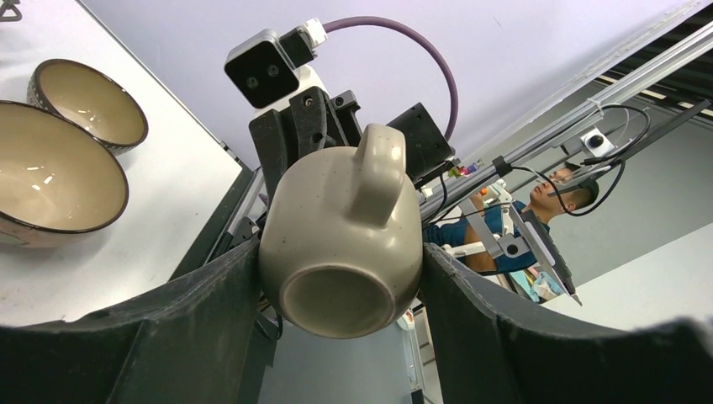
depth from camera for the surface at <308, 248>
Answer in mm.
114 mm
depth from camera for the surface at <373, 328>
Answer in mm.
130 mm
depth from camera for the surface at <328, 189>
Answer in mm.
124 mm
